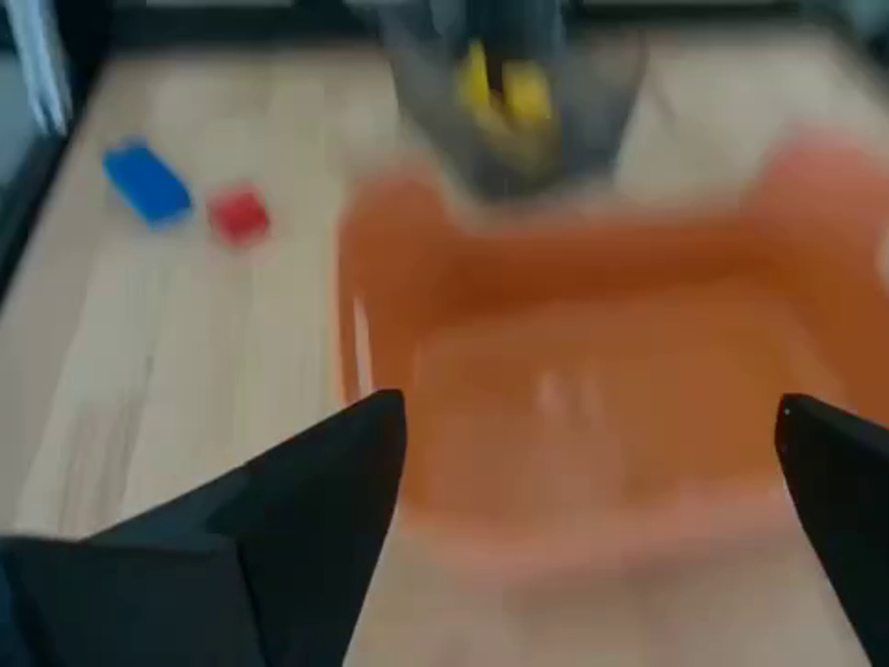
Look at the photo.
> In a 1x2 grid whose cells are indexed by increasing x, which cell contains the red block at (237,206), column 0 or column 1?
column 0
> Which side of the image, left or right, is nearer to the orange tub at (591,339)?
right
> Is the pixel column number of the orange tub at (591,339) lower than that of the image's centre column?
no
